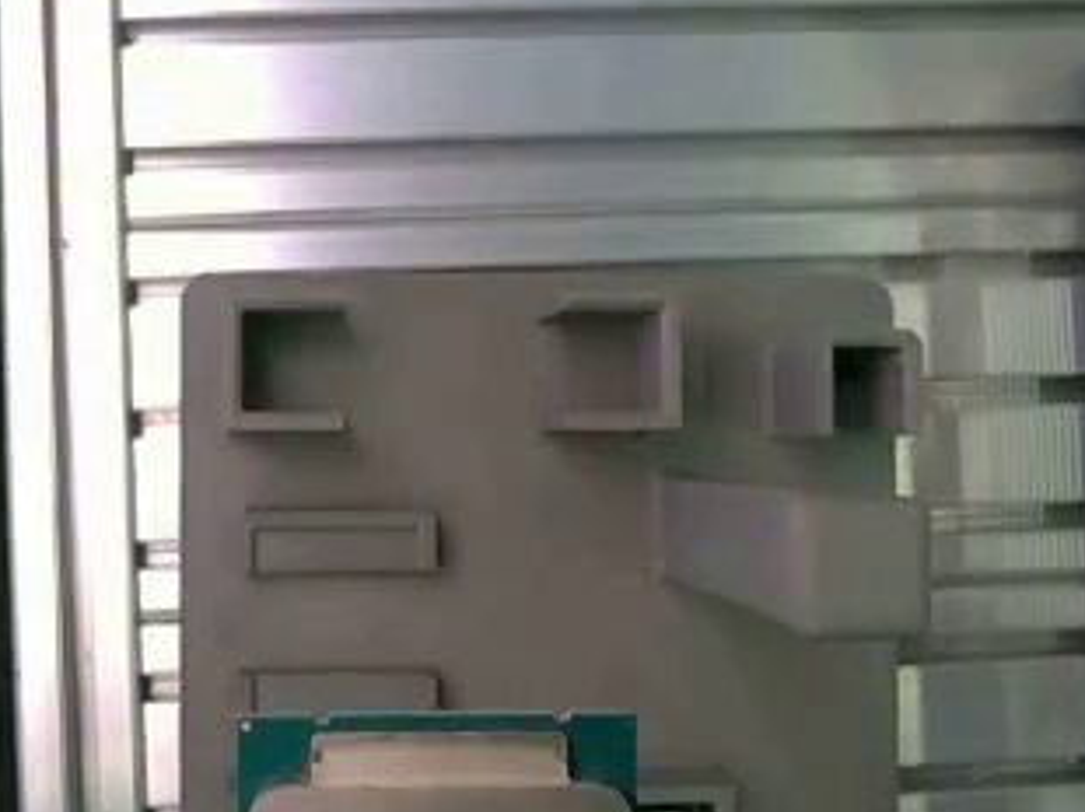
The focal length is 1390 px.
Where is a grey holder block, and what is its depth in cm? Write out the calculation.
Pixel: (834, 565)
Opposite edges: (785, 626), (797, 486)
Size in the image = √((797 − 785)² + (626 − 486)²) = 141 px
Actual size ≈ 2.9 cm
Depth = focal length × actual size ÷ size in the image = 1390 × 2.9 ÷ 141 = 28.6 cm
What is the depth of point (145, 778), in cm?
42.0
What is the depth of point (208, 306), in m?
0.415
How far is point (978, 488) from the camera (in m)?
0.433
